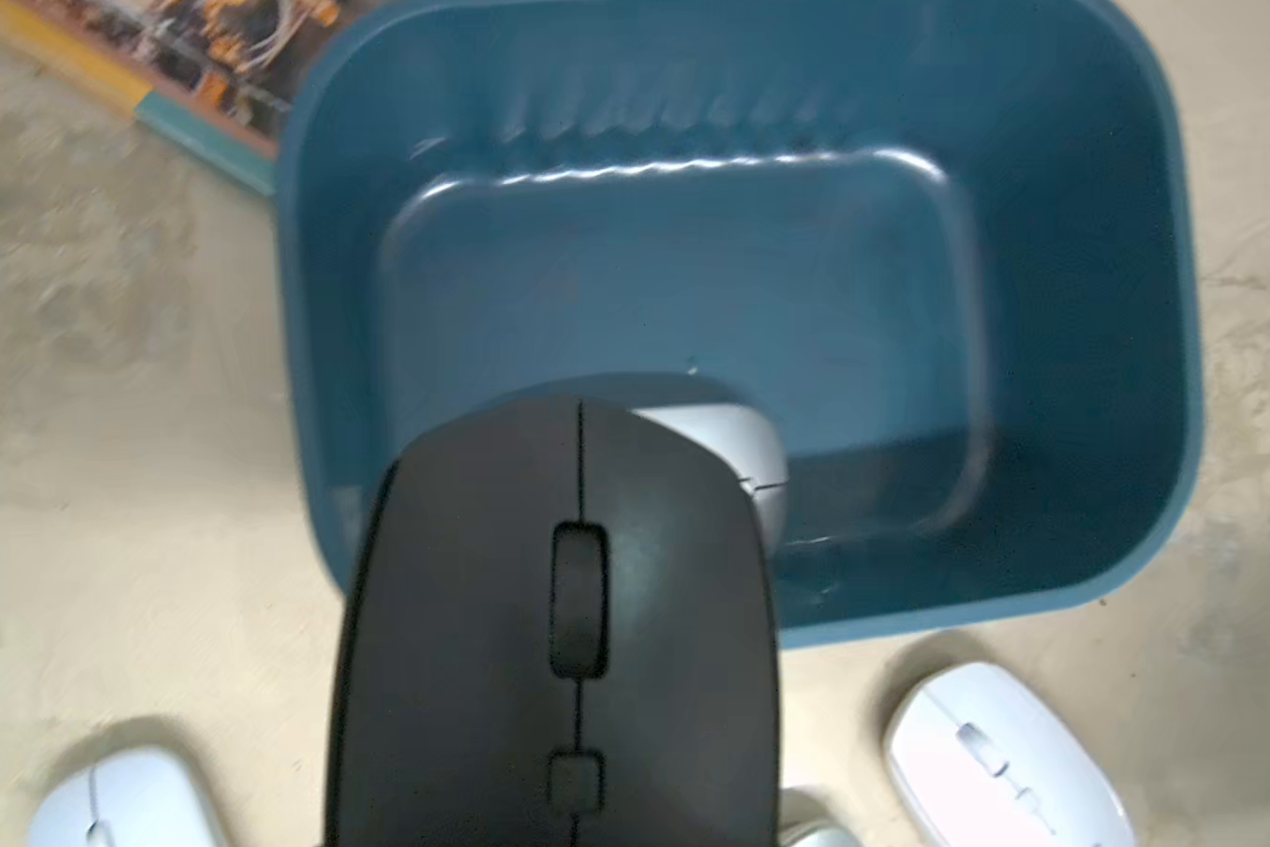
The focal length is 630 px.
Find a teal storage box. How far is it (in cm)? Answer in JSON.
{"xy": [1177, 266], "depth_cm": 17.7}
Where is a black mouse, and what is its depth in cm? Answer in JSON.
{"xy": [555, 713], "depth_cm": 7.0}
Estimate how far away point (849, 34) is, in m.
0.18
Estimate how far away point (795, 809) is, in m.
0.23
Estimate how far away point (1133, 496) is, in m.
0.18
